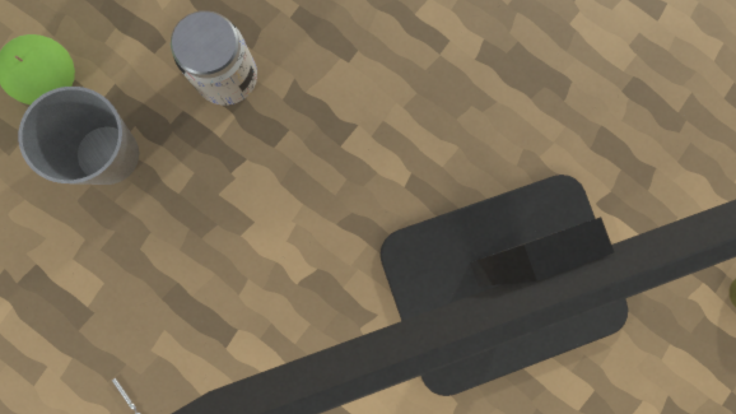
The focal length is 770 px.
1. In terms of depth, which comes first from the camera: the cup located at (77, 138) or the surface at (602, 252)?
The surface at (602, 252).
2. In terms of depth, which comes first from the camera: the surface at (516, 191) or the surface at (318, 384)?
The surface at (318, 384).
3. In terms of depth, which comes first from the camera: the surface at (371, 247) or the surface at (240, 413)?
The surface at (240, 413).
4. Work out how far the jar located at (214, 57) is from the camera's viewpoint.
26.9 inches.
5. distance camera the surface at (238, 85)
29.0 inches.
